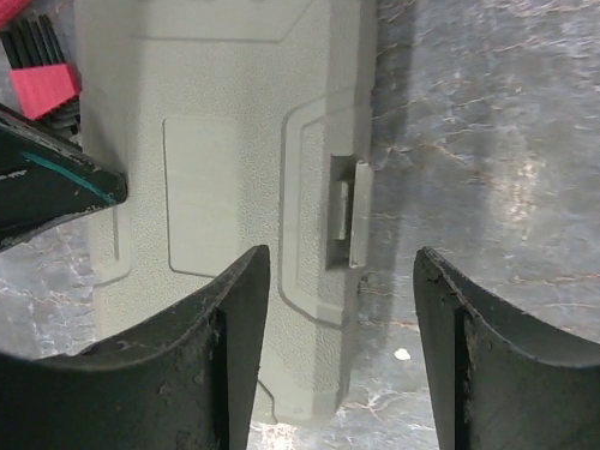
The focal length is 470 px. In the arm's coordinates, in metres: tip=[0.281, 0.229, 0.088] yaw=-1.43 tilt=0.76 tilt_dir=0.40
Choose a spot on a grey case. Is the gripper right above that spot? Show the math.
Grey case: at (227, 55)
Spot straight below the gripper: (359, 236)
Gap right in the image ≈ -0.049 m
Gap up in the image ≈ 0.068 m
Image right, in the arm's axes = (cos(yaw), sin(yaw)) = (cos(-1.43), sin(-1.43)) = (0.140, -0.990)
Image up, in the arm's axes = (-sin(yaw), cos(yaw)) = (0.990, 0.140)
Move = gap right × image right + gap up × image up = -0.049 × (0.140, -0.990) + 0.068 × (0.990, 0.140) = (0.060, 0.058) m
Goal = tip + move = (0.281, 0.229) + (0.060, 0.058) = (0.341, 0.287) m
Distance to move = √(0.060² + 0.058²) = 0.083 m
Lined up (within 0.02 m)? 0.083 ≥ 0.02, so no
